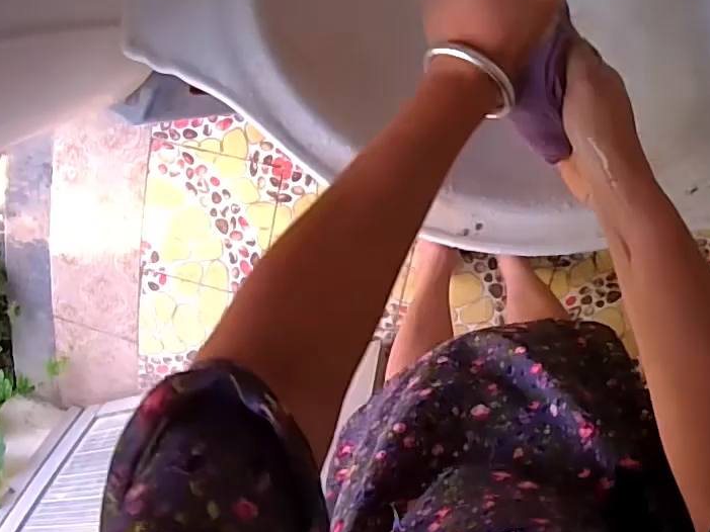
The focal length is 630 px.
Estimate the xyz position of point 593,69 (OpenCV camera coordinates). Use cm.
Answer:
(15.3, -13.1, 37.5)

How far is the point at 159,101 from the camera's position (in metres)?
0.729

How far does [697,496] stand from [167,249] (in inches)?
49.03

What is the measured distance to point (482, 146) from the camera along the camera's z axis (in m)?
0.473

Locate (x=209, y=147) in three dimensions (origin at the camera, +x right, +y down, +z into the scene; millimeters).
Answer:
(-312, -242, 1276)

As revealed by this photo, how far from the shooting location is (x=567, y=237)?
1.526ft

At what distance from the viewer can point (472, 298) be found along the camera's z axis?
130.6 centimetres

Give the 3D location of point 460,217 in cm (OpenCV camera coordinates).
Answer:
(8.3, -3.8, 48.3)

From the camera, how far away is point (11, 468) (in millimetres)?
1424

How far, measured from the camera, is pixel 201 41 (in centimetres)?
45.0

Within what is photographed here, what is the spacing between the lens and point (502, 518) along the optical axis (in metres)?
0.463

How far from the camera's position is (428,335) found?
1.016 metres

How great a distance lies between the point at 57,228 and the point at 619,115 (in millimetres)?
1372

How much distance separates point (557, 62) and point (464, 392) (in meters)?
0.437

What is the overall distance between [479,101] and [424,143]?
50mm

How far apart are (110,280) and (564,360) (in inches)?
43.97

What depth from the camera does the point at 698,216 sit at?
440mm
